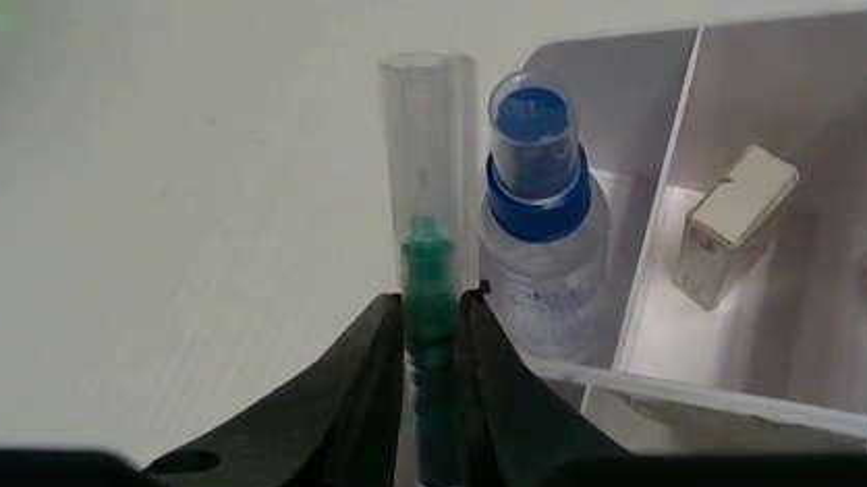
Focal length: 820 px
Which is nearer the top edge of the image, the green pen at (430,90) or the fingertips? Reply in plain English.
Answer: The green pen at (430,90) is nearer the top of the image than the fingertips.
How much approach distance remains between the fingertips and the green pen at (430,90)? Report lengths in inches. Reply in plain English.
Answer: Estimated 0.8 inches.
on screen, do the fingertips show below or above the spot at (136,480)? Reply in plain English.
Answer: In the frame, the fingertips are above the spot at (136,480).
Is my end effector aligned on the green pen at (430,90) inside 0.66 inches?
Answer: No
